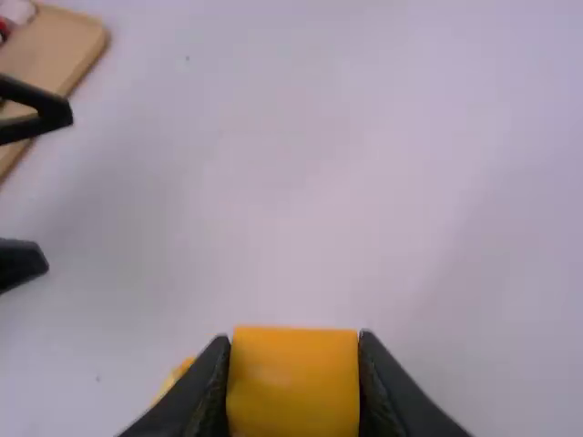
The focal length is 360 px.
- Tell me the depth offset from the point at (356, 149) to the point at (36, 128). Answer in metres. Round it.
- Approximately -0.07 m.
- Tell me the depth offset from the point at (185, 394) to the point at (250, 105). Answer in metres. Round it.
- Approximately 0.23 m.
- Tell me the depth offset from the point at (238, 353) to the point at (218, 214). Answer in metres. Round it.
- Approximately 0.18 m.
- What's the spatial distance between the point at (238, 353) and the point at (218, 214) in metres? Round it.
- I get 0.19 m.
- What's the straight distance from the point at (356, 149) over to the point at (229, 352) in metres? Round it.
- ~0.19 m
